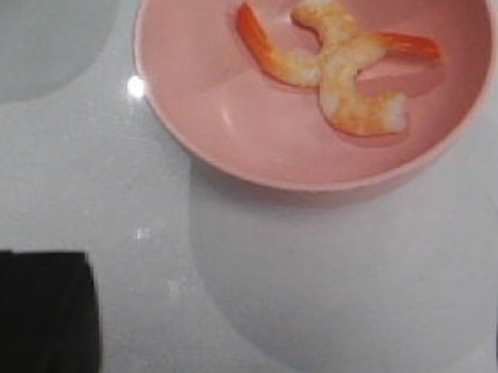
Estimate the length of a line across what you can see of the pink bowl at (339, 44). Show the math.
Physical size ≈ 13.1 cm
Edges: (136, 44), (495, 44)
Size in the image = 495 − 136 = 359 px
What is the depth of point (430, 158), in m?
0.287
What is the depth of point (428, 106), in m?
0.341
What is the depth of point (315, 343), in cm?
31.8
